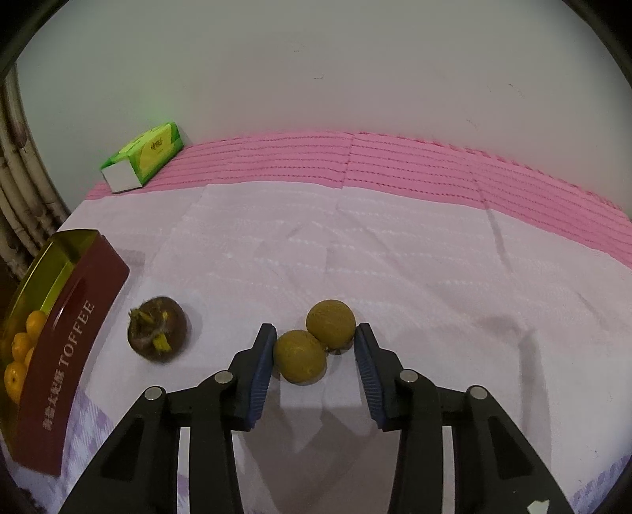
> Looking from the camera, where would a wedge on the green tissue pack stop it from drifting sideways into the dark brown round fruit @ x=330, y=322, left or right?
right
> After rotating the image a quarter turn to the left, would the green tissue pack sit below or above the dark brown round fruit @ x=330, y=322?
below
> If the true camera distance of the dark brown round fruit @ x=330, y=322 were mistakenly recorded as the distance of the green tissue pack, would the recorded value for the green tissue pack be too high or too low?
too low
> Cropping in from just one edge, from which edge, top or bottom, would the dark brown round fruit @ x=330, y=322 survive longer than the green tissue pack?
top
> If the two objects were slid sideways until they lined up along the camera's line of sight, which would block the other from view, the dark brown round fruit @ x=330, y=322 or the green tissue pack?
the dark brown round fruit
